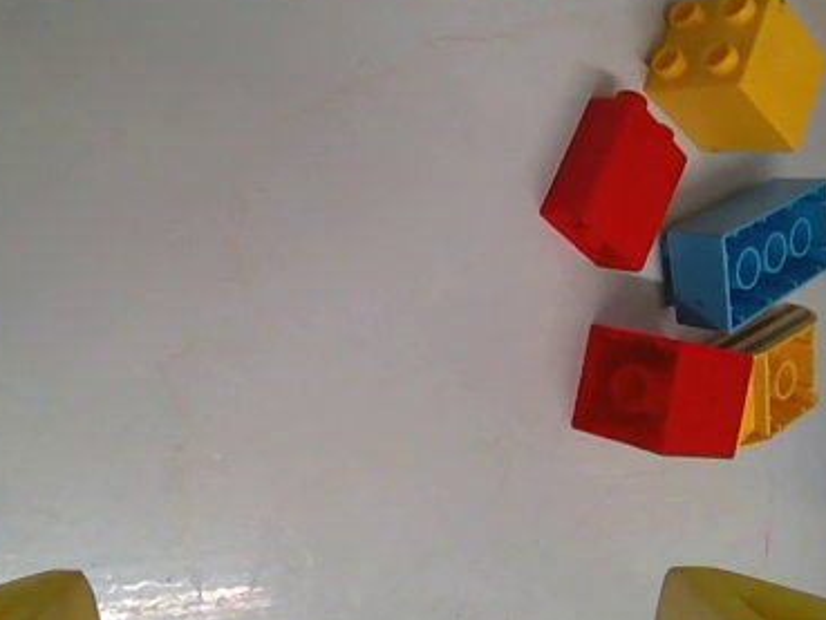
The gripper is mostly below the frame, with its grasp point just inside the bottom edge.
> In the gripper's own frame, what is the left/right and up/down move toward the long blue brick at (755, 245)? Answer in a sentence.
To line the gripper up with the long blue brick at (755, 245) in its own frame, it should move 12.0 centimetres right and 3.5 centimetres down.
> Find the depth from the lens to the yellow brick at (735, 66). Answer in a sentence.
The yellow brick at (735, 66) lies at roughly 24.1 centimetres from the camera.
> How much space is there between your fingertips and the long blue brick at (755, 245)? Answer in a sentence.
Measured at the fingertips, my distance to the long blue brick at (755, 245) is 22.3 centimetres.
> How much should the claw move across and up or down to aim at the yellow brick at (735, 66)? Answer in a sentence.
Aligning the claw with the yellow brick at (735, 66) in the end effector's frame takes 10.0 centimetres right and 2.2 centimetres up.
